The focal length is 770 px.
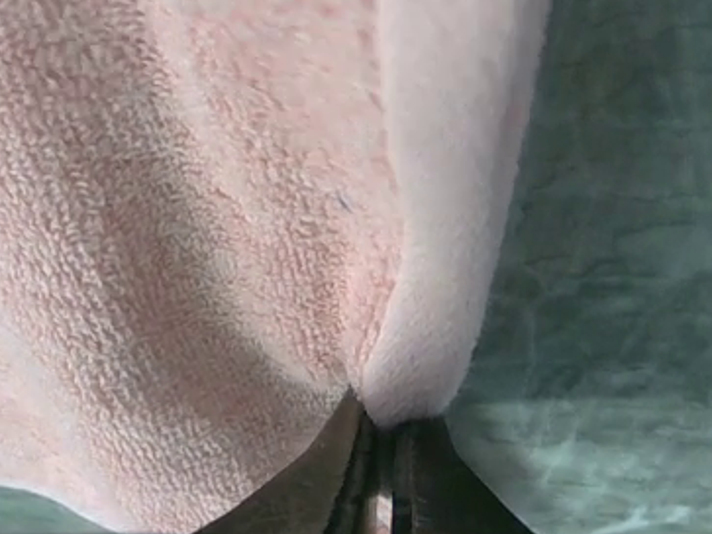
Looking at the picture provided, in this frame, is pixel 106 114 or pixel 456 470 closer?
pixel 456 470

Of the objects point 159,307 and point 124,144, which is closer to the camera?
point 124,144

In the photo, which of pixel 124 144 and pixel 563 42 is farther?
pixel 124 144

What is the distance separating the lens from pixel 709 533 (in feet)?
0.519

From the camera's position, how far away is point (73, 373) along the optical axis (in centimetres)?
16.0

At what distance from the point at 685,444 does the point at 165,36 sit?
11.3 centimetres

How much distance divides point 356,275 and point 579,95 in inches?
1.91

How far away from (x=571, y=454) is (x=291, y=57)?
0.096 metres

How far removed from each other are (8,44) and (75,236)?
0.112ft

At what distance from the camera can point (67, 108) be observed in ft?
0.391

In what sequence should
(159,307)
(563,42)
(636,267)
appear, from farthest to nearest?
(159,307)
(636,267)
(563,42)

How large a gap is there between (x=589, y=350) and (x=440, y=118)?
0.168 feet

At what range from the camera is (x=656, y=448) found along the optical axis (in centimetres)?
14.2

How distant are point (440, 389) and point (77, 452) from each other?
100mm

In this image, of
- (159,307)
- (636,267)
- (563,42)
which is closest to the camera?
(563,42)

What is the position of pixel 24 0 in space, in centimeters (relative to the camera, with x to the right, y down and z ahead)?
(-4.4, -3.5, 10.8)

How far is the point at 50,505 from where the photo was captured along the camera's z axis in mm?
249

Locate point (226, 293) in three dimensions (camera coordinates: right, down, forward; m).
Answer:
(-0.023, 0.005, 0.141)

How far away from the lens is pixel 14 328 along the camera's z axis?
0.514 ft

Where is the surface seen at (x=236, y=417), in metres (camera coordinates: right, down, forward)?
(-0.025, 0.031, 0.162)

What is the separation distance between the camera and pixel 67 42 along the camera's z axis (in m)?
0.112

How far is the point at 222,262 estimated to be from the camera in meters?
0.136

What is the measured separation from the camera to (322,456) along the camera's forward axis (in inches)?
4.04
